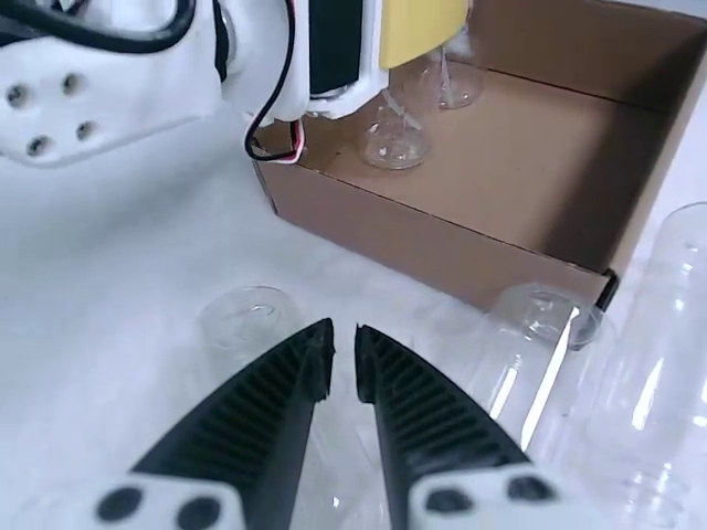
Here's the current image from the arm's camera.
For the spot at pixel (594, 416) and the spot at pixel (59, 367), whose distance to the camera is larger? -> the spot at pixel (59, 367)
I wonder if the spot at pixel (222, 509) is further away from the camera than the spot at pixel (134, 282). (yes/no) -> no
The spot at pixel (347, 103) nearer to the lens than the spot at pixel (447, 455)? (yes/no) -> no
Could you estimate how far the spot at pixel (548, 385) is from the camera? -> 189 mm
